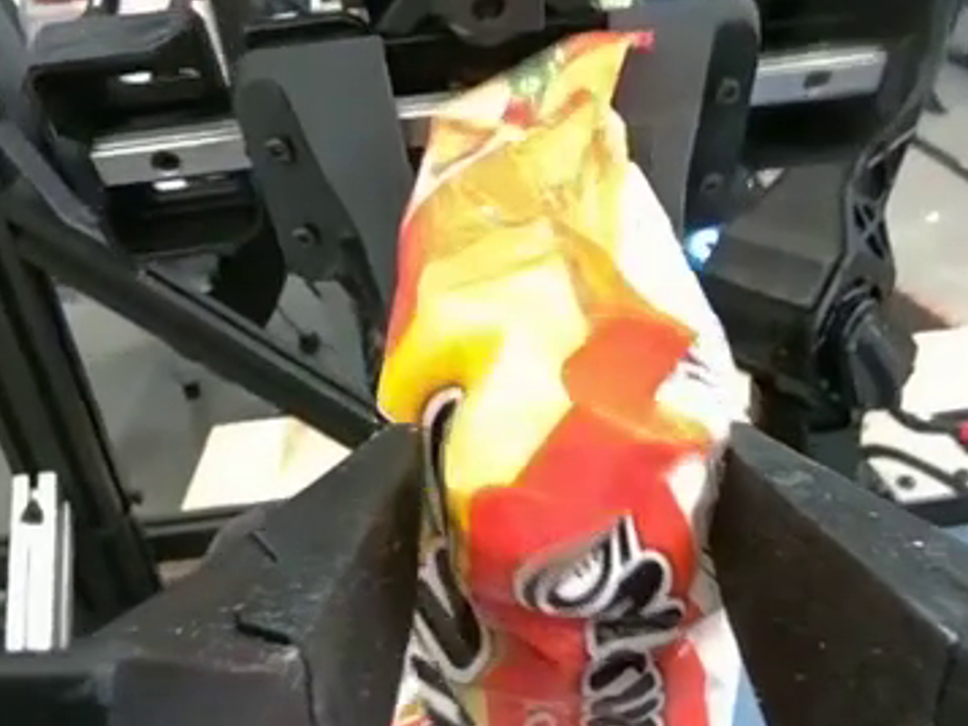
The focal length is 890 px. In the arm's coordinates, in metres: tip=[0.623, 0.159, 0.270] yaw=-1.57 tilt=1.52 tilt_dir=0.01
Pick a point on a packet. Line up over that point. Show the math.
Packet: pixel (546, 353)
Spot straight below the gripper: (583, 467)
Gap right in the picture ≈ -0.003 m
Gap up in the picture ≈ -0.007 m (as if seen from straight overhead; perspective puts the point's pixel above the landing spot)
Picture right, in the arm's axes = (cos(yaw), sin(yaw)) = (cos(-1.57), sin(-1.57)) = (0.001, -1.000)
Picture up, in the arm's axes = (-sin(yaw), cos(yaw)) = (1.000, 0.001)
Move = gap right · picture right + gap up · picture up = -0.003 · (0.001, -1.000) + (-0.007) · (1.000, 0.001) = (-0.007, 0.003) m
New position = tip + move = (0.623, 0.159) + (-0.007, 0.003) = (0.616, 0.162) m
Distance to move = √((-0.007)² + 0.003²) = 0.008 m
Lined up to begin with (within 0.02 m)? 0.008 < 0.02, so yes
